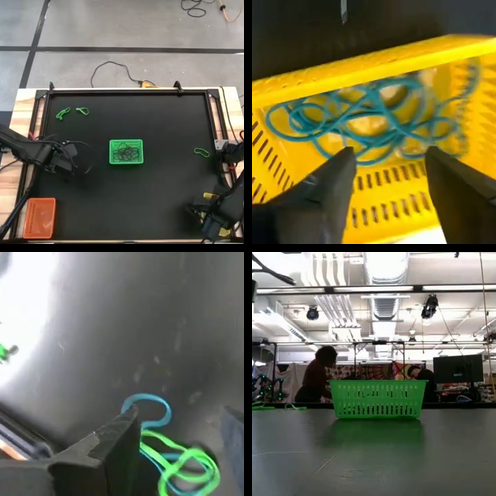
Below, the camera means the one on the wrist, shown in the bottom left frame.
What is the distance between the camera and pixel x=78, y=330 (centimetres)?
The depth is 24.0 cm.
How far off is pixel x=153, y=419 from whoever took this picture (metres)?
0.218 m from the camera.
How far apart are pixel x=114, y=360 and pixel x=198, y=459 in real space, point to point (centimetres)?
Approximately 12.8 cm.
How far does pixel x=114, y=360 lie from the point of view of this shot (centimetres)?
Depth: 22.7 cm.
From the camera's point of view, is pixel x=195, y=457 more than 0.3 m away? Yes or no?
No
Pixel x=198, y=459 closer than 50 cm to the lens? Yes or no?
Yes
